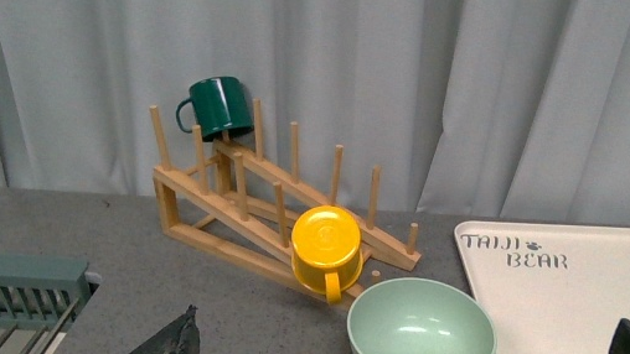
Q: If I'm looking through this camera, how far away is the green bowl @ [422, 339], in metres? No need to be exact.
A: 0.50 m
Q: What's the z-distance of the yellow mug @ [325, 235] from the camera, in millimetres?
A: 478 mm
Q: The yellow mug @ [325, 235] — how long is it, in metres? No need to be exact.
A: 0.09 m
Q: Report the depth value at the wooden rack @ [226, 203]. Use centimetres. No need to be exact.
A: 58 cm
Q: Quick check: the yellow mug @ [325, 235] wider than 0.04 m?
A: Yes
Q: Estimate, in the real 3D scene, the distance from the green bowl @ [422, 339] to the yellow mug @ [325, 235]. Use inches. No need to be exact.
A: 6 in
